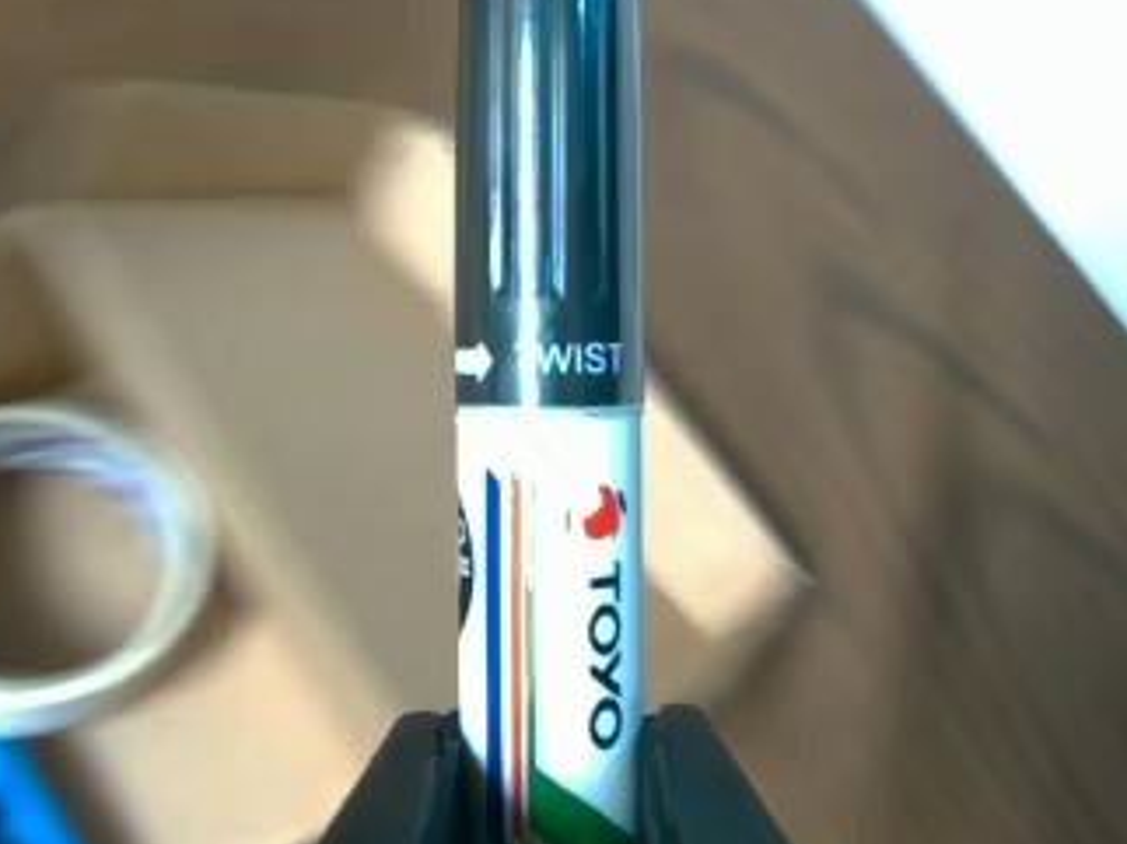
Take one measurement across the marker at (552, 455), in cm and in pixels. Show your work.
True size: about 1.4 cm
Opposite edges: (460, 455), (638, 455)
Size in the image = 638 - 460 = 178 px
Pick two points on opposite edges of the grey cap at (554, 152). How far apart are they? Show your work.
True size: about 1.4 cm
Opposite edges: (460, 152), (638, 152)
Size in the image = 638 - 460 = 178 px
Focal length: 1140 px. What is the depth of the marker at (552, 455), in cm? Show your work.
Depth = focal length * true size / size in the image = 1140 * 1.4 / 178 = 9.0 cm
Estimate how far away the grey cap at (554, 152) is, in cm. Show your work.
Depth = focal length * true size / size in the image = 1140 * 1.4 / 178 = 9.0 cm
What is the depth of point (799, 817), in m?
0.36
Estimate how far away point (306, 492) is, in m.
0.28
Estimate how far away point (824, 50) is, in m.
0.47
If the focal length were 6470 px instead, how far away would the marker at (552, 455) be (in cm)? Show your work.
Depth = focal length * true size / size in the image = 6470 * 1.4 / 178 = 50.9 cm
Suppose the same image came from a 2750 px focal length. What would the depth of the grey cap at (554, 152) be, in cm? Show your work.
Depth = focal length * true size / size in the image = 2750 * 1.4 / 178 = 21.6 cm
